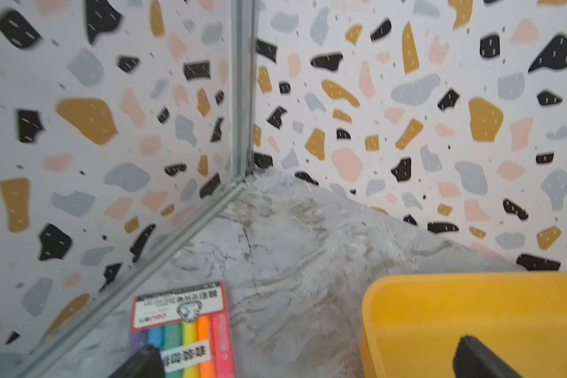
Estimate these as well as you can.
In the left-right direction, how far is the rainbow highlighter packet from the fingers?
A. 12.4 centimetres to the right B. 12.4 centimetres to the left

B

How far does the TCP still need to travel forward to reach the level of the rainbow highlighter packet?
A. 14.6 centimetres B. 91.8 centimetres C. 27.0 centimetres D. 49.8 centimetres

A

